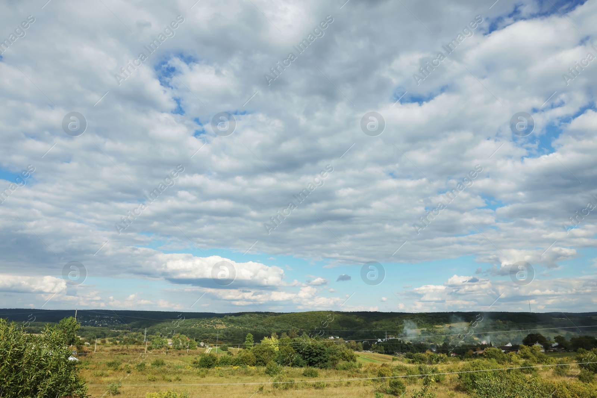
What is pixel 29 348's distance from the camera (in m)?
15.2

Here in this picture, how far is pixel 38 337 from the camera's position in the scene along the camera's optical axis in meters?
17.3

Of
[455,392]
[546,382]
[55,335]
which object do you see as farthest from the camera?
[455,392]

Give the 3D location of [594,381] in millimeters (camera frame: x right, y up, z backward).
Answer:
(39572, -24468, -40844)

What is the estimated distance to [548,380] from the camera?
132ft

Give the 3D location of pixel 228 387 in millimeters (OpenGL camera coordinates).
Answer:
(-10601, -28456, -46000)

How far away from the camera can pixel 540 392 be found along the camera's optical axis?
29.1m

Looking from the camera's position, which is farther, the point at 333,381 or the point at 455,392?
the point at 333,381

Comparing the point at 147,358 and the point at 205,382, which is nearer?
the point at 205,382

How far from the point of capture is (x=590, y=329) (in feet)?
231

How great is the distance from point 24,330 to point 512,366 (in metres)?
69.0

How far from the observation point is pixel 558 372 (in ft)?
165

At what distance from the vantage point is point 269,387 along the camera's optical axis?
4797 centimetres

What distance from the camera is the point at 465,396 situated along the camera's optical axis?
40.9 meters

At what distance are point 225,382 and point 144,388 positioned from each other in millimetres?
13031

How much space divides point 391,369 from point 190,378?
3993 centimetres

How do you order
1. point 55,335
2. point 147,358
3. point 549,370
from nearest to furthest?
point 55,335 → point 549,370 → point 147,358

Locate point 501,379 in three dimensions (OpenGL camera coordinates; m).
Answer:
(24.82, -22.06, -37.28)

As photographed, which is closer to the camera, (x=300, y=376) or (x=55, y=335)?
(x=55, y=335)

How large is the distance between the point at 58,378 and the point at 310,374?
57.6m

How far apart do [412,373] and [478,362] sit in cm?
1216

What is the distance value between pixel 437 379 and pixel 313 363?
112 feet

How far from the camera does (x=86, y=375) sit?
5244 centimetres
